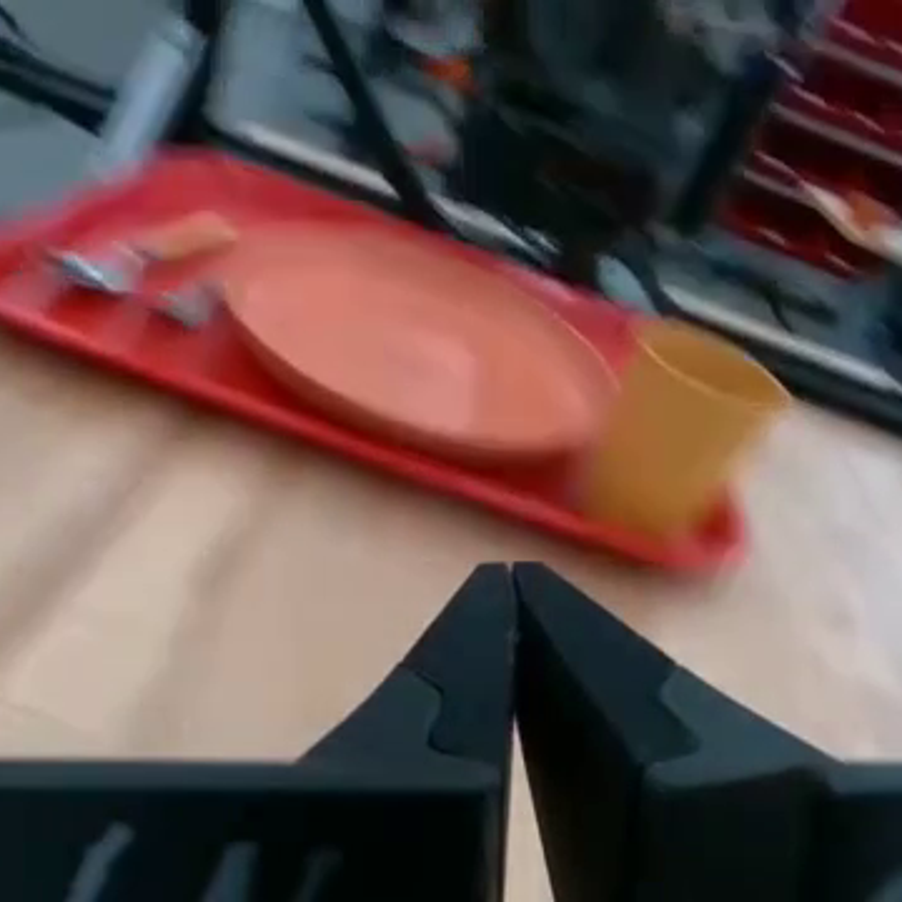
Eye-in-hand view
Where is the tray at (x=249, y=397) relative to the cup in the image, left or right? left
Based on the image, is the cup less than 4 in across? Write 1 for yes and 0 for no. 1
